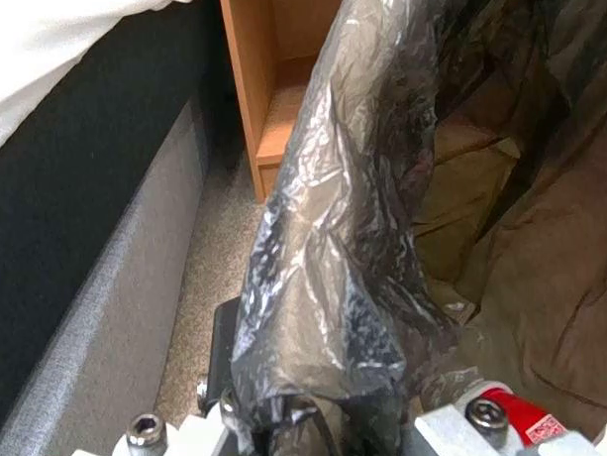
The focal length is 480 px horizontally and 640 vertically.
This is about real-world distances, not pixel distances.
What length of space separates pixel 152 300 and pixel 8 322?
0.203 meters

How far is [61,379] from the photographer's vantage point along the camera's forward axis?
1.095 ft

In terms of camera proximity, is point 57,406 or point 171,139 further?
point 171,139

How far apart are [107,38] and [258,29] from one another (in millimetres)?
409

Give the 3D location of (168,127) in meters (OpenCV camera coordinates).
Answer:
(-0.162, -0.090, 0.563)

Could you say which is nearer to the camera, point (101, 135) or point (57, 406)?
point (57, 406)

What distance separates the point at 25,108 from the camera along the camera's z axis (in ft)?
1.022

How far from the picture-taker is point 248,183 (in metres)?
0.809

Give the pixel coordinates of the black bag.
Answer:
(329, 216)

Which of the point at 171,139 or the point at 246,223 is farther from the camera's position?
the point at 246,223

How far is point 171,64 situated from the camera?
1.904ft

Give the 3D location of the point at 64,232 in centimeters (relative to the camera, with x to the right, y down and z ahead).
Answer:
(-19.2, 0.2, 36.5)

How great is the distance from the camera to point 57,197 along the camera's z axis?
0.360 m

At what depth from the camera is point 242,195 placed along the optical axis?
79.1cm

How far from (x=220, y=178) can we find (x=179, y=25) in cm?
25.6

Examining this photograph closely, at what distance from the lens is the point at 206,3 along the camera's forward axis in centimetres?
71.2

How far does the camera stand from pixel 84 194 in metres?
0.395

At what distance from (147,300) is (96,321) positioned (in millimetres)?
105
